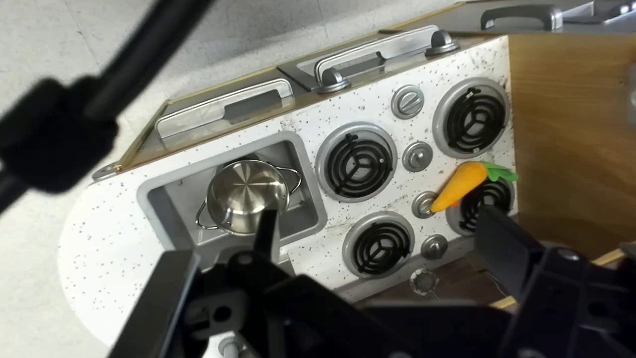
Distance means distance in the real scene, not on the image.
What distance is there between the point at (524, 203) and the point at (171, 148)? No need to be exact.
About 62cm apart.

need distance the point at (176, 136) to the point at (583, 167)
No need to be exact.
Estimated: 62cm.

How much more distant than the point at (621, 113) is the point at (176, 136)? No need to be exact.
By about 18cm.

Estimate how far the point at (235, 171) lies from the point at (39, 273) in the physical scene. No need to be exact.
roughly 90cm

